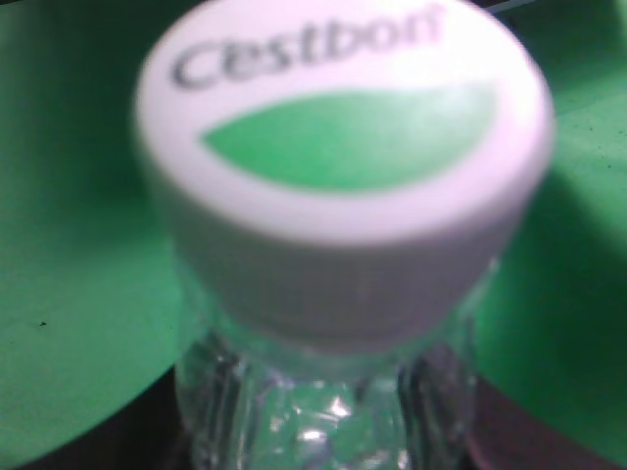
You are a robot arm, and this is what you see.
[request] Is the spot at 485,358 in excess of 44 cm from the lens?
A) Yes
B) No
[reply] B
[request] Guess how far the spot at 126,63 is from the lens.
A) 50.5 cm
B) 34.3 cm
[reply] A
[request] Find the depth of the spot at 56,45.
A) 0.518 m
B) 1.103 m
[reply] A
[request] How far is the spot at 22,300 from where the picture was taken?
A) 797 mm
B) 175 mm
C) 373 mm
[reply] C
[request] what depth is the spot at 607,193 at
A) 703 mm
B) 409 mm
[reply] B
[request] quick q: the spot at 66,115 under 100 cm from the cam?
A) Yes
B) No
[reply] A
